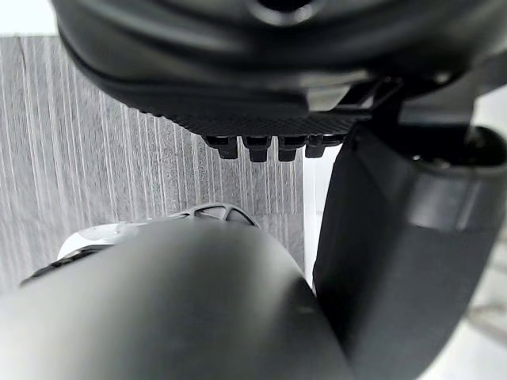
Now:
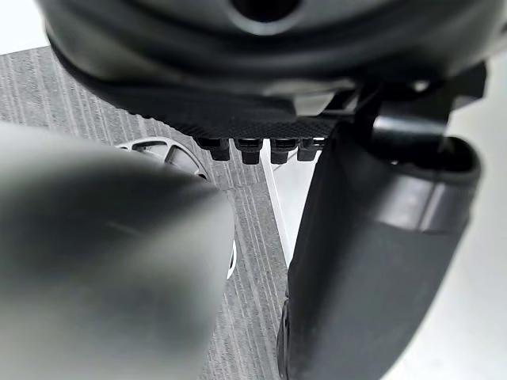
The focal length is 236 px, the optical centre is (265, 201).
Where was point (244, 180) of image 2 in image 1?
[282, 208]
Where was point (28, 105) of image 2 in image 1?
[80, 94]
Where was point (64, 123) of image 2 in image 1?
[114, 120]
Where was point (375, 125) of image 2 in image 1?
moved
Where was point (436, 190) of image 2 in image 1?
moved
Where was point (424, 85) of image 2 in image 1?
moved
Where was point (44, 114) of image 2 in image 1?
[95, 107]
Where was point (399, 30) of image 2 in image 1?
on the gripper
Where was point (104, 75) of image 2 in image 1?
on the gripper
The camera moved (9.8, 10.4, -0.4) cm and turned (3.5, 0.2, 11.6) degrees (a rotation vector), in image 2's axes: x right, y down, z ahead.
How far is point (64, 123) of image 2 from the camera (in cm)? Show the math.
Same point in image 1: (114, 120)
Lens distortion: small
With the camera's turn undone = (114, 120) rotated by (-3.5, -0.2, -11.6) degrees = (103, 167)
Disparity in y = 167 − 123 = 44 px
Pixels from centre = 167 − 201 = -34 px
Depth = (focal length × move down − pixels from centre × move ahead) / disparity = (236 × 10.4 − (-34) × (-0.4)) / 44 = (2454.4 − 13.6) / 44 = 2440.8 / 44 = 55.5 cm
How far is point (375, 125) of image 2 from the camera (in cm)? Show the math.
Same point in image 1: it moved, so can't triangulate
Depth ≈ 4.9 cm
